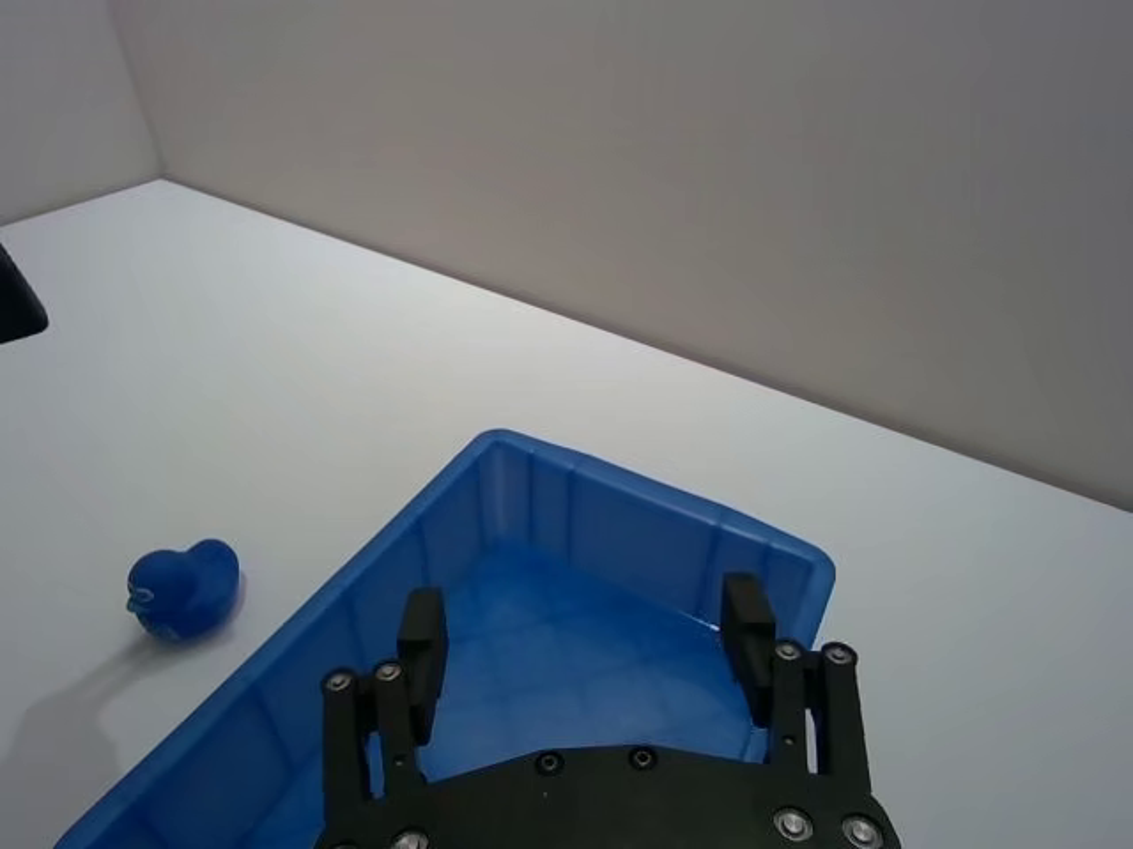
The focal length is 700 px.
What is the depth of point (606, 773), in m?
0.11
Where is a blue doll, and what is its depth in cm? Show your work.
Position in the image: (183, 589)
Edges: (130, 591), (238, 591)
Apparent size = 238 - 130 = 108 px
Physical size ~ 4.7 cm
Distance = focal length * physical size / apparent size = 700 * 4.7 / 108 = 30.5 cm
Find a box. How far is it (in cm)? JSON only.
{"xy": [585, 520], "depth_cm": 34.6}
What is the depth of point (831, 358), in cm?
47.8
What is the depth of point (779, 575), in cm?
30.2
